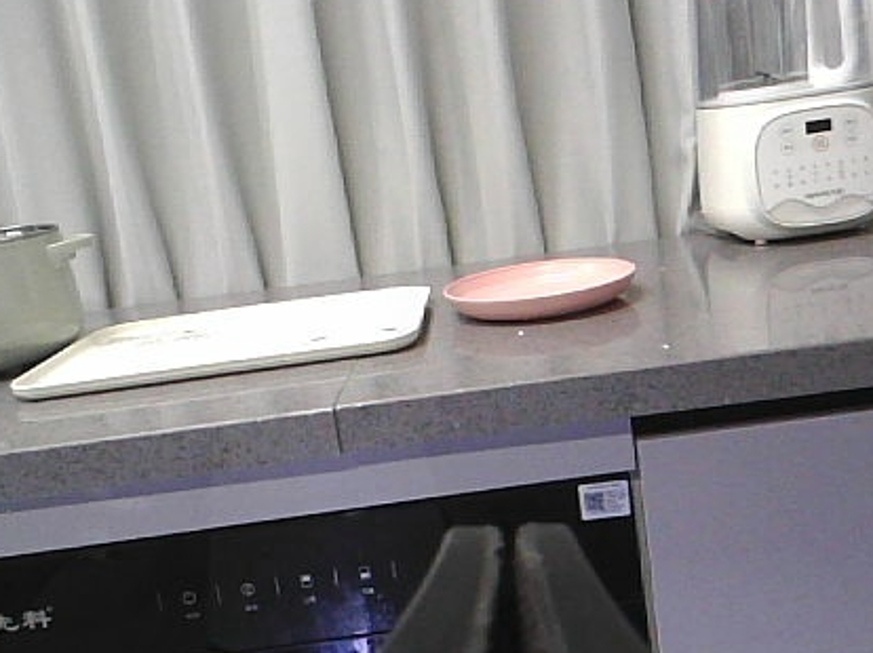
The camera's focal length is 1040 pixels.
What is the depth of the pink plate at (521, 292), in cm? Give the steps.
Actual size ≈ 17.9 cm
Edge pixels: (451, 303), (633, 275)
Size in the image = √((633 − 451)² + (303 − 275)²) = 184 px
Distance = focal length × actual size / size in the image = 1040 × 17.9 / 184 = 101.2 cm
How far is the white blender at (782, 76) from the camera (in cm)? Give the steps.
Actual size ≈ 20.9 cm
Edge pixels: (697, 81), (870, 71)
Size in the image = √((870 − 697)² + (81 − 71)²) = 173 px
Distance = focal length × actual size / size in the image = 1040 × 20.9 / 173 = 125.6 cm
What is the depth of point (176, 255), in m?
1.442
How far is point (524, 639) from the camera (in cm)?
9.9
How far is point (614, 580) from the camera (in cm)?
86.0
